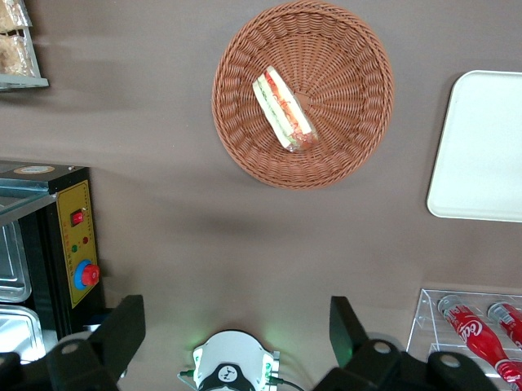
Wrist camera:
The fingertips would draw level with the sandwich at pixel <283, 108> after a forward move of 343 millimetres.
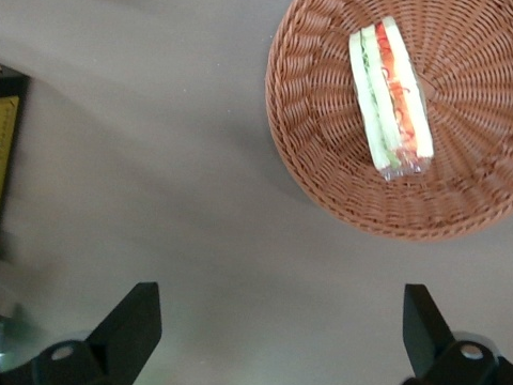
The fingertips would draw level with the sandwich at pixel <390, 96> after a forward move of 199 millimetres.
